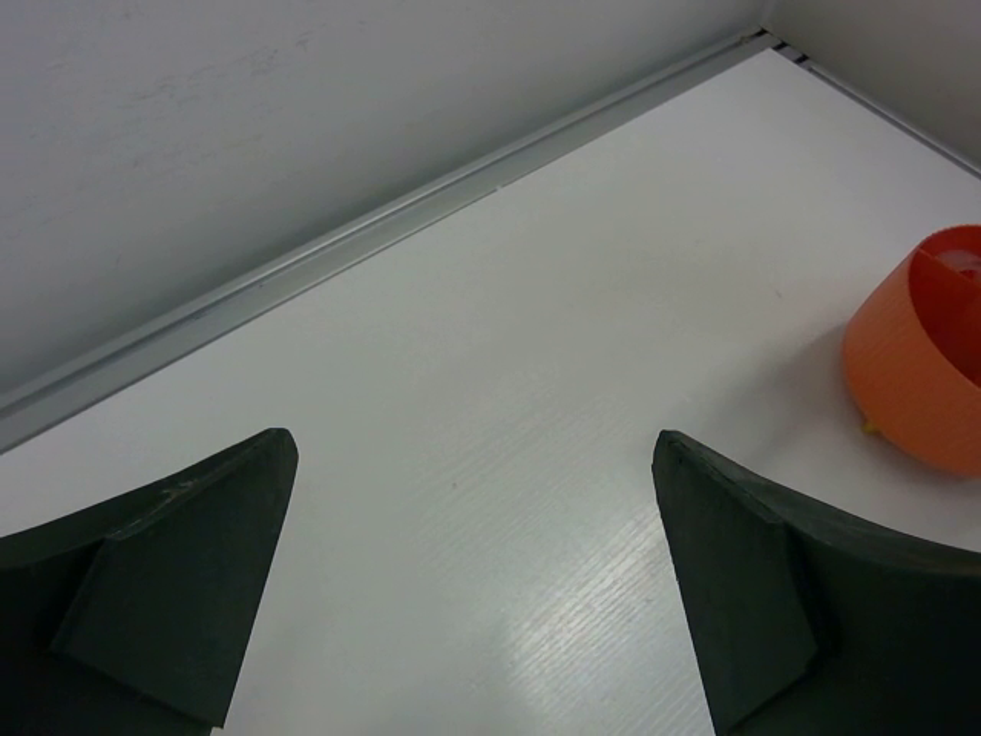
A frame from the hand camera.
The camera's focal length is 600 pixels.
Right now, the round orange tub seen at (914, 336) is 312 millimeters from the gripper tips.
